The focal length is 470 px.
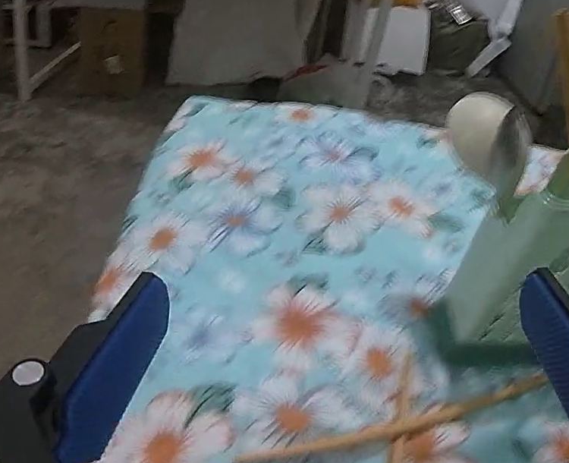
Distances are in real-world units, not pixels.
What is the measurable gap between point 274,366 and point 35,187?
1.041 metres

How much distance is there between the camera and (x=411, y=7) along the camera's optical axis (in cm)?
187.9

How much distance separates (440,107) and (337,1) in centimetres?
63.5

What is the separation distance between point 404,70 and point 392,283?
176.3 cm

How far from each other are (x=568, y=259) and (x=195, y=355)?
21.7 cm

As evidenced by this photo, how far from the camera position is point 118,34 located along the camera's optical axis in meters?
1.326

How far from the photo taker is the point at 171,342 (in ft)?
0.887

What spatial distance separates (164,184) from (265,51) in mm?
1368

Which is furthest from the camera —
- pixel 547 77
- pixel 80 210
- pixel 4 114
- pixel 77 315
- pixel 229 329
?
pixel 547 77

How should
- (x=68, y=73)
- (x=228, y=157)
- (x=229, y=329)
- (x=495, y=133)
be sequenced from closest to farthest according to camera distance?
(x=495, y=133)
(x=229, y=329)
(x=228, y=157)
(x=68, y=73)

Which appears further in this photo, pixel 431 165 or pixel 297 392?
pixel 431 165

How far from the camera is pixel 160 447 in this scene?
21.3 cm

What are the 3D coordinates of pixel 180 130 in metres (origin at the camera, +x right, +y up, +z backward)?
(-0.108, 0.100, -0.461)

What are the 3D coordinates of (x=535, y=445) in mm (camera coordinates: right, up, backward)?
(146, -140, -236)

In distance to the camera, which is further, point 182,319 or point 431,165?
point 431,165

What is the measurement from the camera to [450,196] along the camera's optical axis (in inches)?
16.41

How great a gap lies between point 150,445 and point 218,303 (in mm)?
109

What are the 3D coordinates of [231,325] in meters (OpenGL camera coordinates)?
(-0.034, -0.059, -0.285)

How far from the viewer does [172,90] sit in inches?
61.06

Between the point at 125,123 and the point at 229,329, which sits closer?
the point at 229,329

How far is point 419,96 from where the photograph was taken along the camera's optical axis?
1.851m

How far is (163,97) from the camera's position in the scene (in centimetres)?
151.2

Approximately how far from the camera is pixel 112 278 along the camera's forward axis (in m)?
0.312
